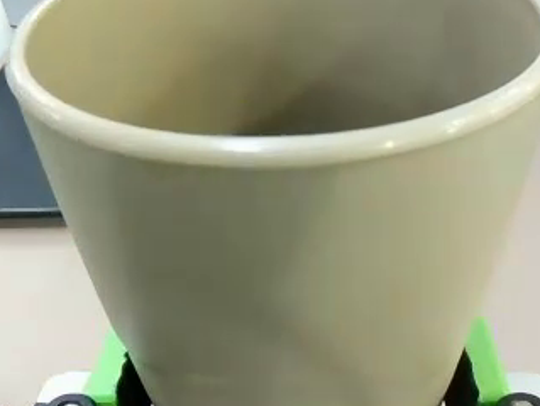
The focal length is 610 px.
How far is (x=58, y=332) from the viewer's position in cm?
33.3

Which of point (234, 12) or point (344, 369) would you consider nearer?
point (344, 369)

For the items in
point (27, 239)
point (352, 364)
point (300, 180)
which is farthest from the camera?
point (27, 239)

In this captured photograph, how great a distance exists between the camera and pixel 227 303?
0.232 feet

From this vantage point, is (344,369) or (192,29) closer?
(344,369)

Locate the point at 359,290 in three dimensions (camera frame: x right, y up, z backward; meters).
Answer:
(0.010, -0.010, -0.069)

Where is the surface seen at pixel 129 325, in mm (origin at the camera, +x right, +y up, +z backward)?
(-21, -18, -88)

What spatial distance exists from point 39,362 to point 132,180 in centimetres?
29.5

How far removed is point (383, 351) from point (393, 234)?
0.023 meters

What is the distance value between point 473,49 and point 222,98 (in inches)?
2.05

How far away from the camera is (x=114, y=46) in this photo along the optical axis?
0.104 meters

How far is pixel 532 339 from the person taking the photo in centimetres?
29.6

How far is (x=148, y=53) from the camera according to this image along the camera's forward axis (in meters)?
0.110

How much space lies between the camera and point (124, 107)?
0.111 metres

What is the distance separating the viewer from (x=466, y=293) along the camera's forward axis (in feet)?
0.266

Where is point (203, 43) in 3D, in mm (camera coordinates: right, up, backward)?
(-13, 31, -117)

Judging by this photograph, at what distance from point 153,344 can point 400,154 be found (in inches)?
1.90

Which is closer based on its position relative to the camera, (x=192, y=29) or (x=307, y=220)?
(x=307, y=220)

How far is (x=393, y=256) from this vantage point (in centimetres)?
6.6

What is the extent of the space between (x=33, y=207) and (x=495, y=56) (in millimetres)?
375

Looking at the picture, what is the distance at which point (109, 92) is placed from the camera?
0.349 ft

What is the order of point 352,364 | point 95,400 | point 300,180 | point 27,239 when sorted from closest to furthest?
point 300,180 < point 352,364 < point 95,400 < point 27,239

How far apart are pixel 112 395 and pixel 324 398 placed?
0.045m
